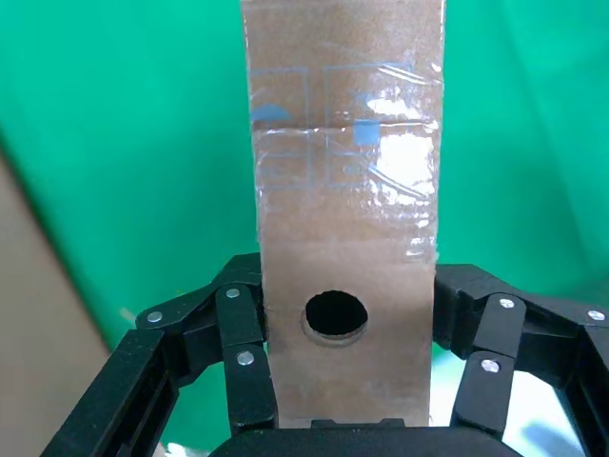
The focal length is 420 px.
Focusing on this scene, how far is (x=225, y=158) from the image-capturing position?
0.450 metres

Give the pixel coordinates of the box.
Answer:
(345, 190)

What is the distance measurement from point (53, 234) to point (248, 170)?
212mm

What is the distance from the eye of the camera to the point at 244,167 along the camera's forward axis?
45.6 centimetres

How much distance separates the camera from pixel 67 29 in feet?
1.329

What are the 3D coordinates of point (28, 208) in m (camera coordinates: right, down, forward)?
(-0.282, -0.020, 0.421)

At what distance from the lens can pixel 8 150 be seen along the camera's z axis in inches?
16.10

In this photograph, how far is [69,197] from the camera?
1.396ft

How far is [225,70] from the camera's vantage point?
439 millimetres

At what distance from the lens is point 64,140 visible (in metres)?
0.418

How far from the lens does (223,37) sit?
1.423 ft

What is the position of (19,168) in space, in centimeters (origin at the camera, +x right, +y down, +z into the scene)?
(-28.5, -6.0, 41.3)
